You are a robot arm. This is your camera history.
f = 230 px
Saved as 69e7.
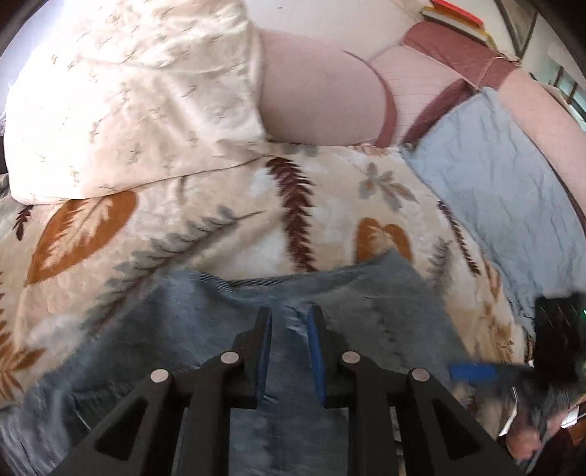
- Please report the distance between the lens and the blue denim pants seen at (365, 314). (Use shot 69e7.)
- 20 cm
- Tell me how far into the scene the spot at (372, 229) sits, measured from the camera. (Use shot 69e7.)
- 31 cm
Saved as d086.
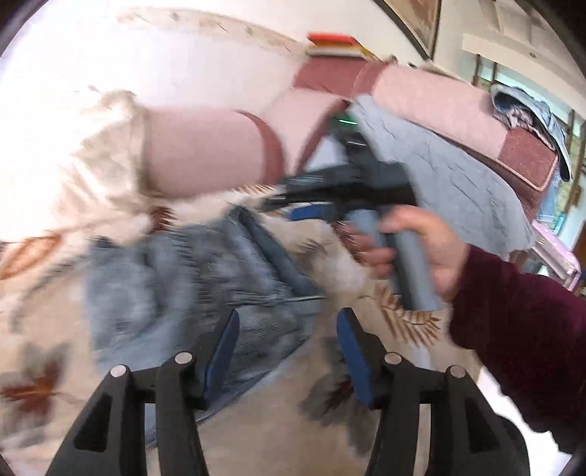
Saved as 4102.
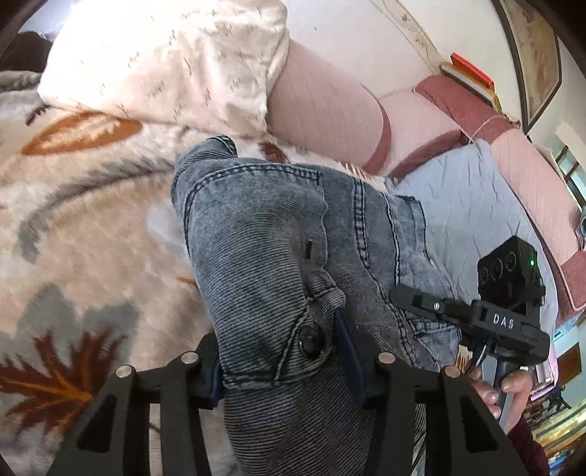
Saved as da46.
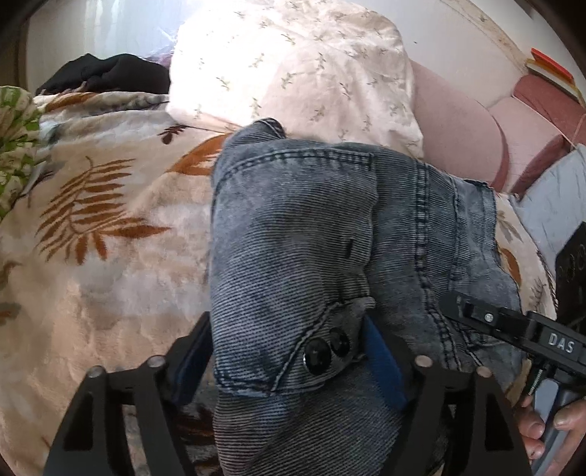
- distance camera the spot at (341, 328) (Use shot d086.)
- 11 cm
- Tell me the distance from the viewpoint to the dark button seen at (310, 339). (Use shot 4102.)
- 9 cm
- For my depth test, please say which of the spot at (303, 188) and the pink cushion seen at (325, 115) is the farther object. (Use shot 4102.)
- The pink cushion seen at (325, 115)
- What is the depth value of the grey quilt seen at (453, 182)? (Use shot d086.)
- 43 cm
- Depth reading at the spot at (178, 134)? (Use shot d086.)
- 46 cm
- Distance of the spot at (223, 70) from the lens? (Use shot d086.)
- 64 cm
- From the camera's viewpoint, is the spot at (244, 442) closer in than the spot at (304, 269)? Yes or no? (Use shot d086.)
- Yes
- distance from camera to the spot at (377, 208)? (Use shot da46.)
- 13 cm
